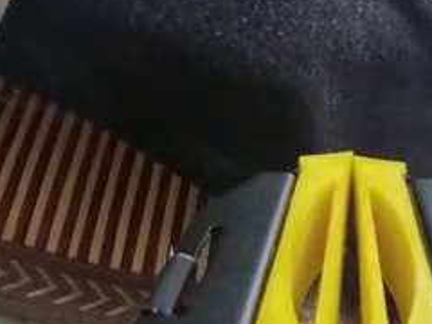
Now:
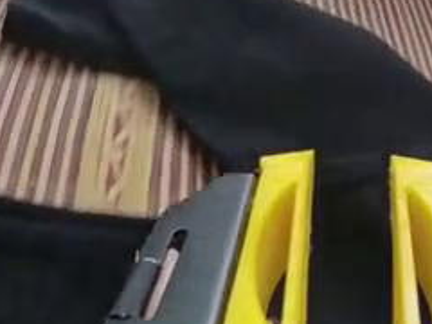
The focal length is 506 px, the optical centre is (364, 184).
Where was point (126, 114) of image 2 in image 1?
hidden
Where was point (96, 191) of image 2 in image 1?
hidden
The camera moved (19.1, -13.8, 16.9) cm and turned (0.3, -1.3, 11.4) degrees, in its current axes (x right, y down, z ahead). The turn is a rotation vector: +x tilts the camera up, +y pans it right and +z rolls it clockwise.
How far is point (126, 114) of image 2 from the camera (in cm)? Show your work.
Match in image 1: hidden, so can't triangulate
Depth by eye: about 33.1 cm
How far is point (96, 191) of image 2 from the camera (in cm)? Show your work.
Match in image 1: hidden, so can't triangulate
Depth by eye: about 29.4 cm
